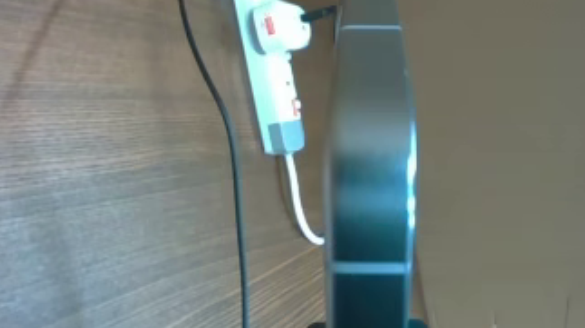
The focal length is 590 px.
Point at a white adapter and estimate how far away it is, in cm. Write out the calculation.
Location: (276, 31)
Edges: (244, 58), (304, 46)
Apparent span = √((304 - 244)² + (58 - 46)²) = 61 px
True span ≈ 6.2 cm
Depth = focal length · true span / apparent span = 590 · 6.2 / 61 = 60.0 cm
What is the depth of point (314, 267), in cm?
65.3
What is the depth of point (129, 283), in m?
0.401
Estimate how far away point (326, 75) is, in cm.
77.5
